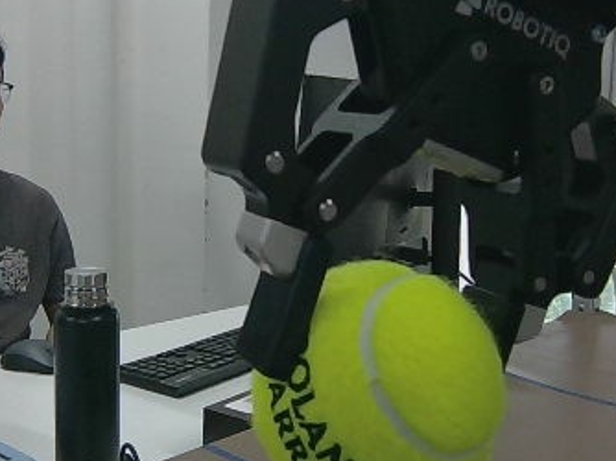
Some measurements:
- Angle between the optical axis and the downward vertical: 81°
